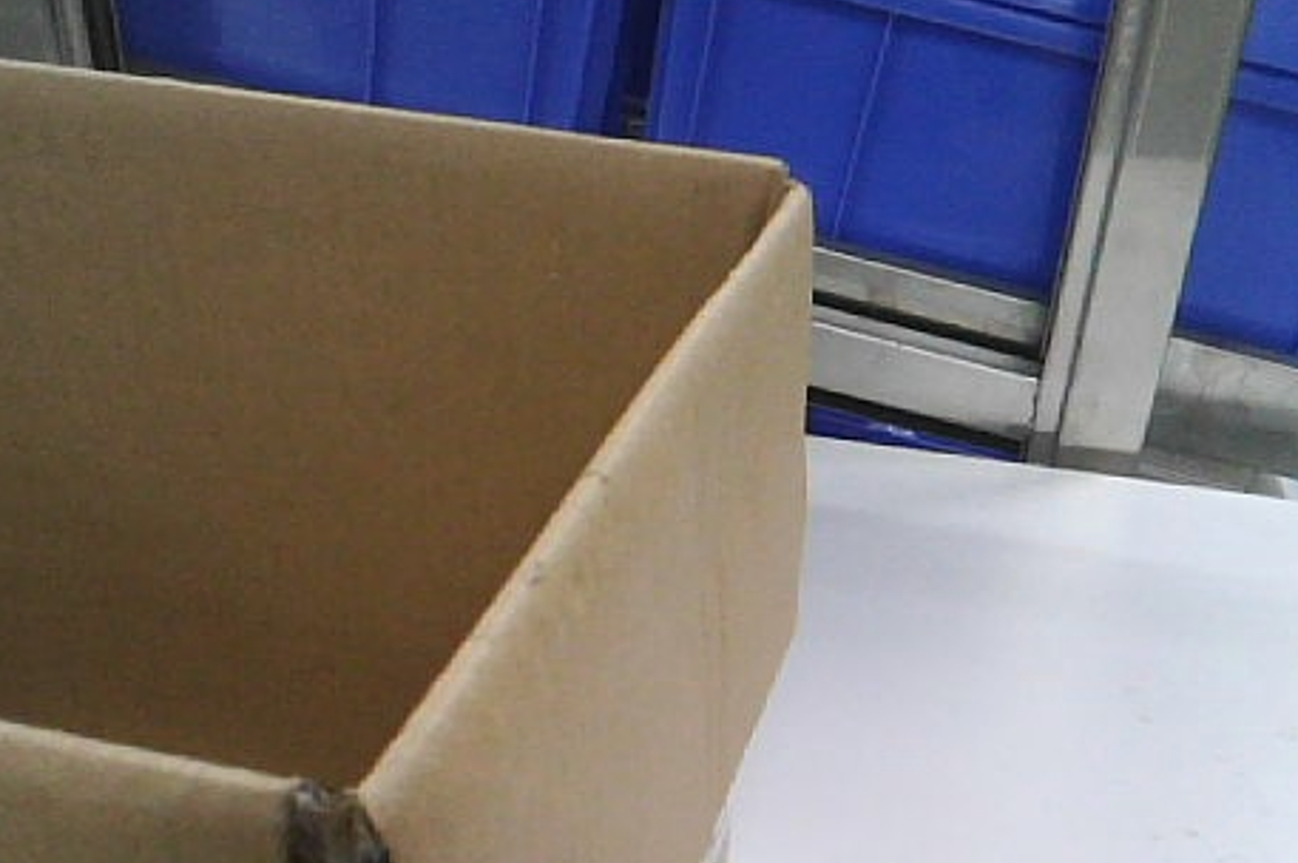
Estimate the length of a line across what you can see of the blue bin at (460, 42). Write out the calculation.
True size ≈ 33.2 cm
Edges: (126, 42), (651, 42)
Apparent size = 651 − 126 = 525 px
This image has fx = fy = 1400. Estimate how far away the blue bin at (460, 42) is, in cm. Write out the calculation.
Distance = focal length × true size / apparent size = 1400 × 33.2 / 525 = 88.5 cm
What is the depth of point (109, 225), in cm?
42.3
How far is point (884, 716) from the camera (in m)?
0.61
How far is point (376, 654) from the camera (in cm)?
48.2
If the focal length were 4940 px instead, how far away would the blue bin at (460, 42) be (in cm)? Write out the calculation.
Distance = focal length × true size / apparent size = 4940 × 33.2 / 525 = 312.4 cm
